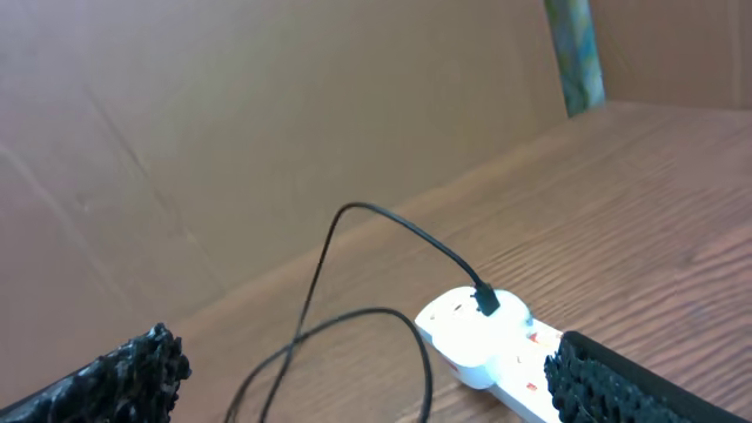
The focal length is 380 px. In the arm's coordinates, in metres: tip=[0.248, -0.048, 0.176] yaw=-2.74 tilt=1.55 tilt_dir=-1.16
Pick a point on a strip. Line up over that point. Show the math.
Strip: at (529, 385)
Where the gripper would land: below the picture
Offset right in the picture ~ 0.038 m
Offset up in the picture ~ 0.103 m
Picture right, in the arm's axes = (cos(yaw), sin(yaw)) = (cos(-2.74), sin(-2.74)) = (-0.920, -0.391)
Picture up, in the arm's axes = (-sin(yaw), cos(yaw)) = (0.391, -0.920)
Move = offset right * picture right + offset up * picture up = 0.038 * (-0.920, -0.391) + 0.103 * (0.391, -0.920) = (0.005, -0.110) m
Target = tip + move = (0.248, -0.048) + (0.005, -0.110) = (0.253, -0.158) m
Distance to move = sqrt(0.005**2 + (-0.110)**2) = 0.110 m
Already lined up (within 0.02 m)? 0.110 >= 0.02, so no
